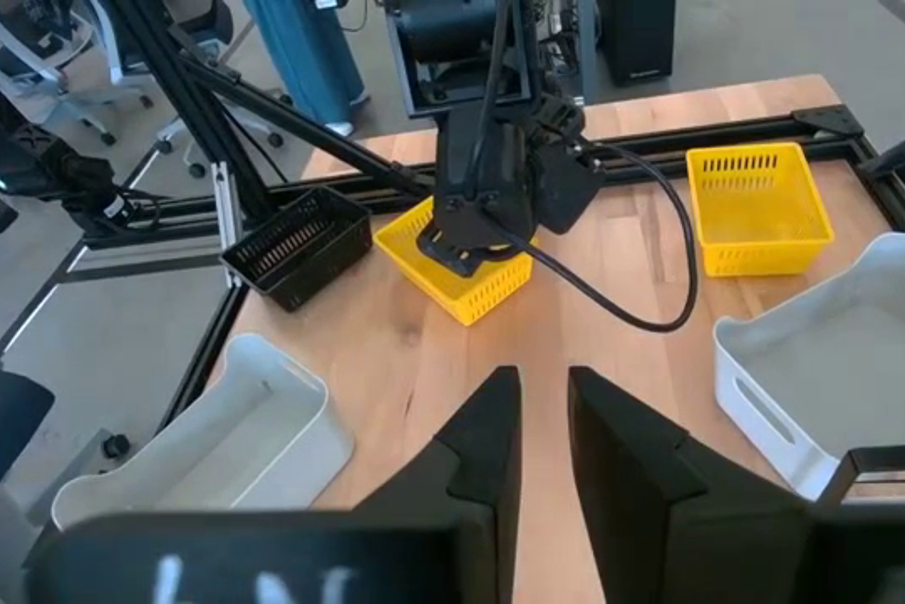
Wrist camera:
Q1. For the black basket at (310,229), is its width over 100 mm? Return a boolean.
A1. True

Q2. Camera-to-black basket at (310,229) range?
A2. 691 mm

